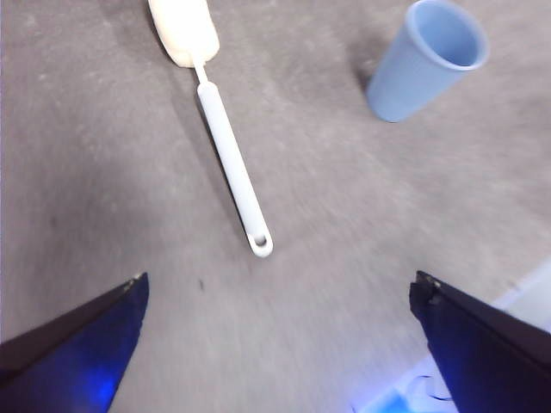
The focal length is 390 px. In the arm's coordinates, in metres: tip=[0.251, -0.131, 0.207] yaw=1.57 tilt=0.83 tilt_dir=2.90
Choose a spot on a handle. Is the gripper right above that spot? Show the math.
Handle: at (256, 231)
Going straight down, the gripper lands at: (219, 346)
Gap right in the picture ~ 0.025 m
Gap up in the picture ~ 0.093 m
Picture right, in the arm's axes = (cos(yaw), sin(yaw)) = (cos(1.57), sin(1.57)) = (0.001, 1.000)
Picture up, in the arm's axes = (-sin(yaw), cos(yaw)) = (-1.000, 0.001)
Move = gap right * picture right + gap up * picture up = 0.025 * (0.001, 1.000) + 0.093 * (-1.000, 0.001) = (-0.093, 0.025) m
Target = tip + move = (0.251, -0.131) + (-0.093, 0.025) = (0.158, -0.106) m
Distance to move = sqrt((-0.093)**2 + 0.025**2) = 0.096 m
Lined up (within 0.02 m)? 0.096 >= 0.02, so no
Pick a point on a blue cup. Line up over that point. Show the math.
Blue cup: at (441, 45)
Going straight down, the gripper lands at: (219, 346)
Gap right in the picture ~ 0.190 m
Gap up in the picture ~ 0.276 m
Picture right, in the arm's axes = (cos(yaw), sin(yaw)) = (cos(1.57), sin(1.57)) = (0.001, 1.000)
Picture up, in the arm's axes = (-sin(yaw), cos(yaw)) = (-1.000, 0.001)
Move = gap right * picture right + gap up * picture up = 0.190 * (0.001, 1.000) + 0.276 * (-1.000, 0.001) = (-0.276, 0.190) m
Target = tip + move = (0.251, -0.131) + (-0.276, 0.190) = (-0.025, 0.059) m
Distance to move = sqrt((-0.276)**2 + 0.190**2) = 0.335 m
Lined up to begin with (within 0.02 m)? 0.335 >= 0.02, so no
